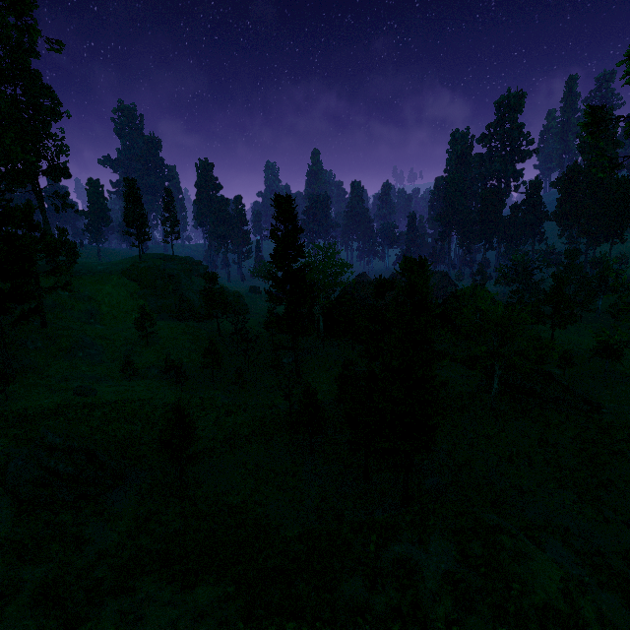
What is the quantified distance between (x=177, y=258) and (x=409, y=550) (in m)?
74.5

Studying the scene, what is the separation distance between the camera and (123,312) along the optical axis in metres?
55.2

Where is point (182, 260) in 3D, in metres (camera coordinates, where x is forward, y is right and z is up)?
(73.94, -31.08, 12.82)

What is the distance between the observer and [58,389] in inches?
1330

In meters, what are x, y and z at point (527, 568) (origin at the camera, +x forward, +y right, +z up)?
(11.36, 7.65, -9.14)

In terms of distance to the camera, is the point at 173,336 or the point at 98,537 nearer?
the point at 98,537

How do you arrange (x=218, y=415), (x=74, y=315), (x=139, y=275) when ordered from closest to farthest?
(x=218, y=415) → (x=74, y=315) → (x=139, y=275)

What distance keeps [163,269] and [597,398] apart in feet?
228

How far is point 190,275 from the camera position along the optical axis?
7469cm

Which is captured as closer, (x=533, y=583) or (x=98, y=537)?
(x=533, y=583)

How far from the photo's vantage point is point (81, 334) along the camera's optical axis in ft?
146

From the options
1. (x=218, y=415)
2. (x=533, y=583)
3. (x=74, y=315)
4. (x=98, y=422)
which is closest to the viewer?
(x=533, y=583)

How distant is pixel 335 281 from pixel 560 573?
45.5 meters

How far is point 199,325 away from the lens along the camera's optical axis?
197 ft

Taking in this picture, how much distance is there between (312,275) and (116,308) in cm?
3487

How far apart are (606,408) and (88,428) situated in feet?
157

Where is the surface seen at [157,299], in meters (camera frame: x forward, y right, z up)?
(58.97, -29.39, 2.86)

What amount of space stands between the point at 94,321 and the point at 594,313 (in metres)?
97.0

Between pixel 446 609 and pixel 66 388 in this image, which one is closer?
pixel 446 609

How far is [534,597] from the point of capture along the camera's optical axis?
10.6 metres

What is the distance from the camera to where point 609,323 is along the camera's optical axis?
61594 mm

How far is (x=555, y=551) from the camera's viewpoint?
1388 cm

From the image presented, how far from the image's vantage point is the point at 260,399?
39.5 metres
